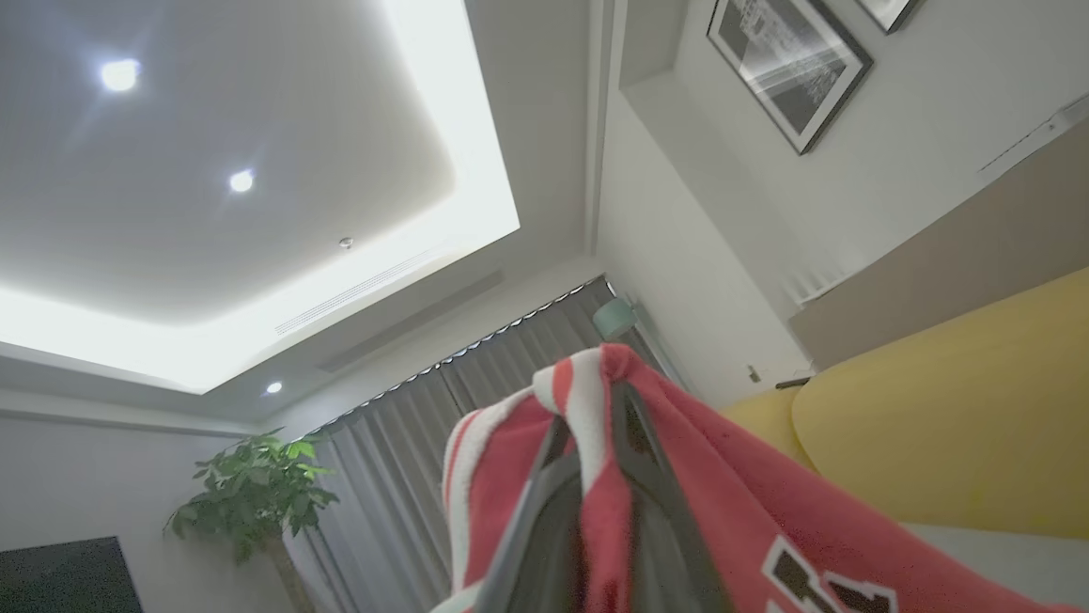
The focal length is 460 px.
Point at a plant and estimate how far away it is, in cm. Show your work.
Location: (261, 499)
Opposite edges: (226, 449), (269, 538)
Size in the image = √((269 − 226)² + (538 − 449)²) = 99 px
True size ≈ 58.4 cm
Distance = focal length × true size ÷ size in the image = 460 × 58.4 ÷ 99 = 271.4 cm
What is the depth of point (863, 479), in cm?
127.5
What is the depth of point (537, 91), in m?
2.159
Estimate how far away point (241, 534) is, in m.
2.550
